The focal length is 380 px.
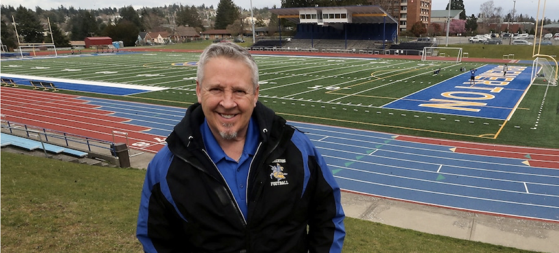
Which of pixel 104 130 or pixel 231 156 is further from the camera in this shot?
pixel 104 130

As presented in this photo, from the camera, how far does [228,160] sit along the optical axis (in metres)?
2.06

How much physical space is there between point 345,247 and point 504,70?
31.6m

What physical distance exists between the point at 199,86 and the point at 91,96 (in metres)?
24.1

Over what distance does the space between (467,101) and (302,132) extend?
2126 centimetres

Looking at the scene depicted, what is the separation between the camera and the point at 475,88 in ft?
83.6

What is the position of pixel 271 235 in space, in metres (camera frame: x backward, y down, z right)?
(-2.06, 0.59, -0.04)

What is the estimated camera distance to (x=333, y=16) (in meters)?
60.8

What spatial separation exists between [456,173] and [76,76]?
31759mm

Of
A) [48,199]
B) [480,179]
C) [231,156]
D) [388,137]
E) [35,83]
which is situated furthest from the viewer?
[35,83]

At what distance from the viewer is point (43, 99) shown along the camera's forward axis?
22531 mm

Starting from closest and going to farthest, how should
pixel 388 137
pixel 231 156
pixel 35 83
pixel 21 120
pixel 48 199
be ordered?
pixel 231 156 → pixel 48 199 → pixel 388 137 → pixel 21 120 → pixel 35 83

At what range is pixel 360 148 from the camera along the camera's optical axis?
1344cm

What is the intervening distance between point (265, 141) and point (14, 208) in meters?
5.61

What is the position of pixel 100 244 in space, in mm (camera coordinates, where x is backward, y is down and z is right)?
(-5094, 1576, -2405)

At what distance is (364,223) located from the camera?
7.87 m

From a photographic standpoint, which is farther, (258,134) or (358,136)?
(358,136)

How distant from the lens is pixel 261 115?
7.30 ft

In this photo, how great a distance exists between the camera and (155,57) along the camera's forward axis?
55.2m

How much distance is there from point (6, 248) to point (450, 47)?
54947 millimetres

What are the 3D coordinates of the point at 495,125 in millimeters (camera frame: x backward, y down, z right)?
(-16047, -40, 9111)

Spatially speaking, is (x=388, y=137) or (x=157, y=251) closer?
(x=157, y=251)

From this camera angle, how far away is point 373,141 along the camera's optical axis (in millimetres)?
14047
